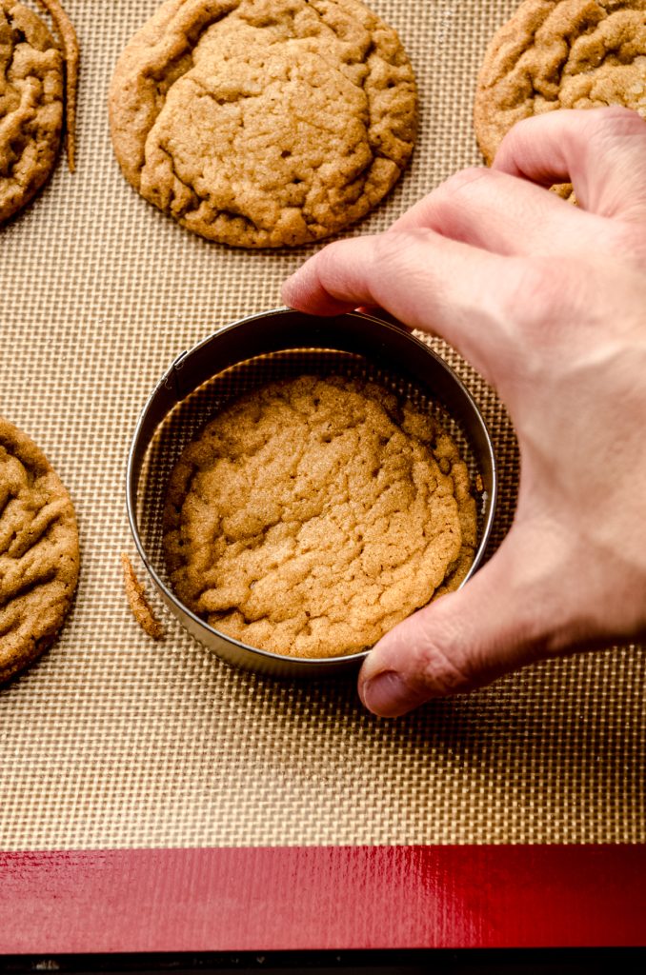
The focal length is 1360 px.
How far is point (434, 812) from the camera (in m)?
0.328
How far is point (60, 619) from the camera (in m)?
0.332
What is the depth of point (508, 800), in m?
0.328
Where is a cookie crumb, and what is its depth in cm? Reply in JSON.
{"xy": [139, 601], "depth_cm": 33.5}
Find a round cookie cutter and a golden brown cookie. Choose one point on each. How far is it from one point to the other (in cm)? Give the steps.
Round cookie cutter: pixel (260, 361), depth ~ 34.7 cm
Golden brown cookie: pixel (316, 517), depth ~ 33.1 cm
Difference across the image ~ 4.2 cm
Depth difference = 34.7 - 33.1 = 1.6 cm
Total distance = sqrt(difference across the image**2 + depth difference**2) = sqrt(4.2**2 + 1.6**2) = 4.5 cm
